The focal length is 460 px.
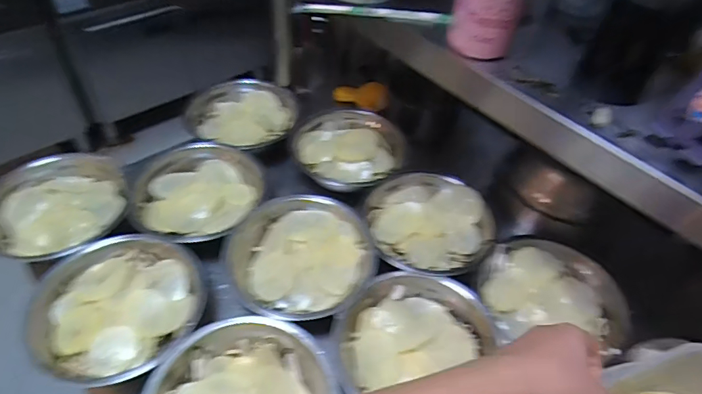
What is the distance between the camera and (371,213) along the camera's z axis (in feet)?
2.235

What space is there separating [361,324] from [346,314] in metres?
0.025

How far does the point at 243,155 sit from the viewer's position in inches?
27.93

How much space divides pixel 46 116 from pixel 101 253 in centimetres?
132.8

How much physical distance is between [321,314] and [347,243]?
0.118 m

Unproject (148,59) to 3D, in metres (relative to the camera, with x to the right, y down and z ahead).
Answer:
(-0.778, -0.529, 1.774)

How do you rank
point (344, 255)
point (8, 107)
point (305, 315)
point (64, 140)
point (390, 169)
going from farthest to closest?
point (64, 140)
point (8, 107)
point (390, 169)
point (344, 255)
point (305, 315)

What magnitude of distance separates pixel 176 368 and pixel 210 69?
1708 mm

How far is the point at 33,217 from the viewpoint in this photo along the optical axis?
612 mm

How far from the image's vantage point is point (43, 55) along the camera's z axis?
1.481 meters

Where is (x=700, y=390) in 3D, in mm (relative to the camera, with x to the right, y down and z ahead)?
(288, 160, 381)

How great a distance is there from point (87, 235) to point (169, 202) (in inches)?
4.28

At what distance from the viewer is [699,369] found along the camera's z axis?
374 millimetres

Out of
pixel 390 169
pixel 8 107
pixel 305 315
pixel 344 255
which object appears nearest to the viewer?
pixel 305 315

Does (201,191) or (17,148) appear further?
(17,148)

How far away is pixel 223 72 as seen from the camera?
202.6 centimetres

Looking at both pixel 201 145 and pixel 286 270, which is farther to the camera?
pixel 201 145

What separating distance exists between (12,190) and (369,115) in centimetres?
54.5

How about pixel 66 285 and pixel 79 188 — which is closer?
pixel 66 285

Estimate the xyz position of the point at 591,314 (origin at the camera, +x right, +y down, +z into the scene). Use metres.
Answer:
(0.306, 0.150, 0.588)

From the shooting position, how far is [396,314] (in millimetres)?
570

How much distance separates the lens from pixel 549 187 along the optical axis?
0.674 m

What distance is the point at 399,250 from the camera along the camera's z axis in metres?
0.644
